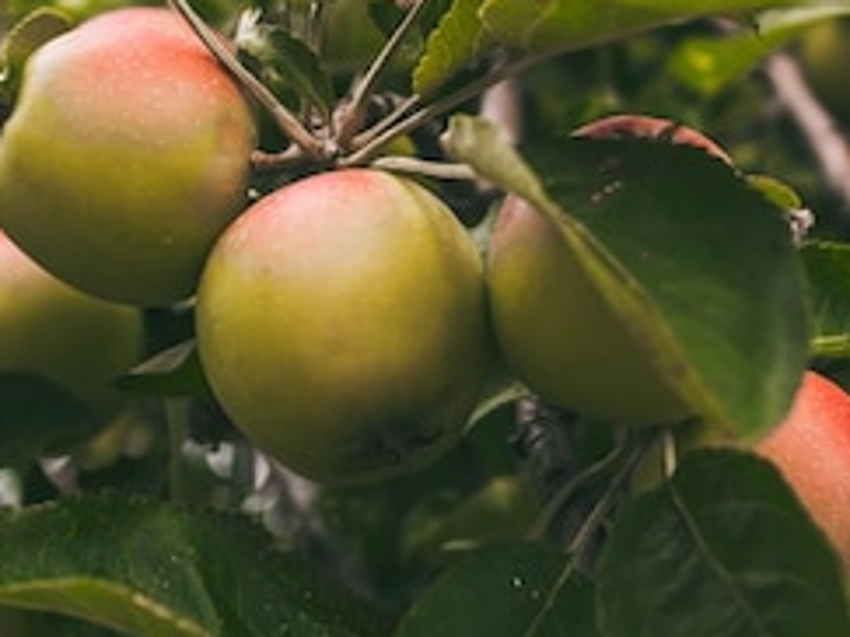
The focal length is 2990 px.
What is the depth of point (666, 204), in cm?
51.6
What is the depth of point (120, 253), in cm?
56.6
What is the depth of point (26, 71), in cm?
57.9
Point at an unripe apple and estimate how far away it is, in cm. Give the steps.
Position in the image: (348, 327)
Endpoints: (323, 173), (369, 477)
Apparent size = sqrt((369 - 323)**2 + (477 - 173)**2) = 307 px
Real size ~ 5.6 cm
Distance = focal length * real size / apparent size = 2990 * 5.6 / 307 = 54.5 cm
